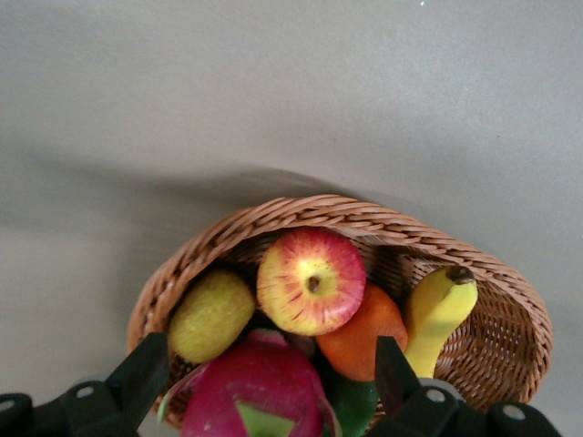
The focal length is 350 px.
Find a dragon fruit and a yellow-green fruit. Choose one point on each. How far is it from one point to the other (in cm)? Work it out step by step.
Dragon fruit: pixel (260, 387), depth ≈ 22.1 cm
Yellow-green fruit: pixel (209, 315), depth ≈ 22.3 cm
Offset across the image ≈ 5.5 cm
Depth offset = 22.3 - 22.1 = 0.2 cm
Total distance = √(offset across the image² + depth offset²) = √(5.5² + 0.2²) = 5.5 cm
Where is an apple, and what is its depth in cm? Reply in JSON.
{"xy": [311, 281], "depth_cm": 21.4}
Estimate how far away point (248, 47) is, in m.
0.222
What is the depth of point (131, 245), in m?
0.266
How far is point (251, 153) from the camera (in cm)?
24.9
